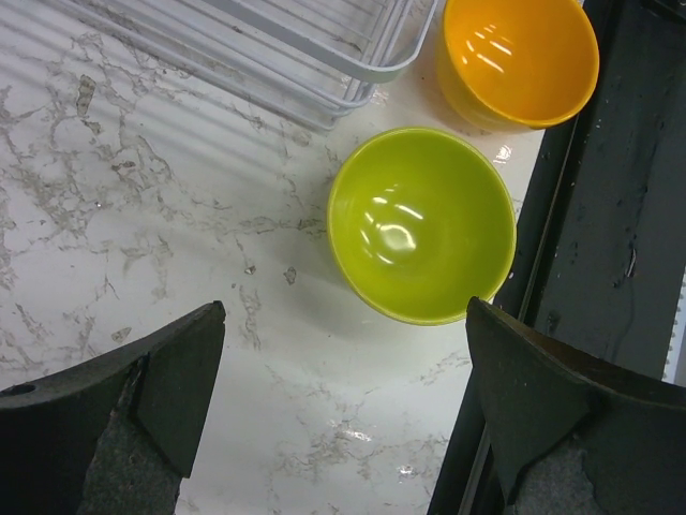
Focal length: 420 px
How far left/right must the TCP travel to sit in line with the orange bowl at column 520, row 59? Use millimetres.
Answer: 127 millimetres to the right
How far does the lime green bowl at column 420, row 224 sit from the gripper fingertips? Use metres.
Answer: 0.138 metres
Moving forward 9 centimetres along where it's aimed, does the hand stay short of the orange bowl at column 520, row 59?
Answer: yep
